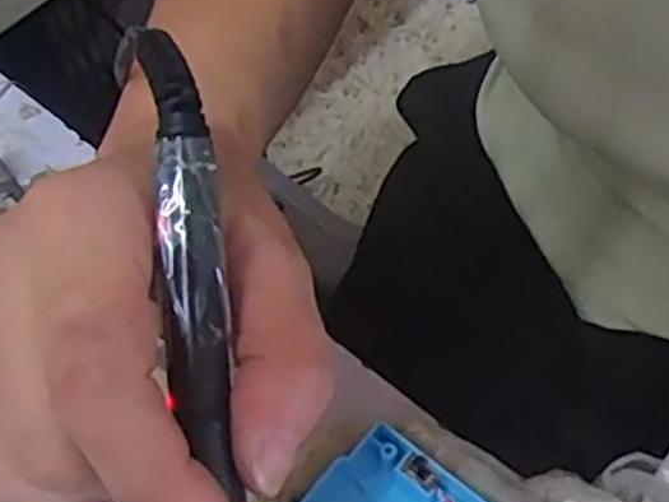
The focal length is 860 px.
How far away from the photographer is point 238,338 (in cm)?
19.0

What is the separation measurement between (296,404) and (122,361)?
0.136ft

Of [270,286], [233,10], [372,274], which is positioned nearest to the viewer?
[270,286]

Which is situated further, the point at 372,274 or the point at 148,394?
the point at 372,274

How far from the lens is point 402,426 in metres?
0.265

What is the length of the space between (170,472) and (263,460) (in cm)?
2.3

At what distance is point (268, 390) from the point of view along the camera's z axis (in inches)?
7.22

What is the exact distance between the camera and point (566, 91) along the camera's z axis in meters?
0.276

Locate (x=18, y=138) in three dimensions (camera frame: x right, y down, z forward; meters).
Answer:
(-0.139, -0.049, 0.364)

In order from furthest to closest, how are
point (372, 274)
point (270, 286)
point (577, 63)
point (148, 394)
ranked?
point (372, 274) > point (577, 63) > point (270, 286) > point (148, 394)

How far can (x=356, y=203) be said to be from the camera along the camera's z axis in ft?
3.166

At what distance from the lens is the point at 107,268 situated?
0.170 metres

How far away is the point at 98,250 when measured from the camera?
170mm

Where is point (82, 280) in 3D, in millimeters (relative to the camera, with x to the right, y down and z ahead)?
(-50, 6, 167)

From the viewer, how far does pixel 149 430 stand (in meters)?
0.162

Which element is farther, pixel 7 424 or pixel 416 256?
pixel 416 256

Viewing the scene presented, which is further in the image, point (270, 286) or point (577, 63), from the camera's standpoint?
point (577, 63)

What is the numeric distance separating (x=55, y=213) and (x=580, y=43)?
16.1 centimetres

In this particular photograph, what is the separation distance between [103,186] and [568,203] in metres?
0.250

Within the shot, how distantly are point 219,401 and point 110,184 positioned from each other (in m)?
0.052

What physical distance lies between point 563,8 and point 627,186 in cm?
8.5

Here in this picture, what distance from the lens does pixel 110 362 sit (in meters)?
0.160

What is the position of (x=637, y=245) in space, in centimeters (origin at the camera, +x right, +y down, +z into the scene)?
(12.1, -0.3, 35.6)
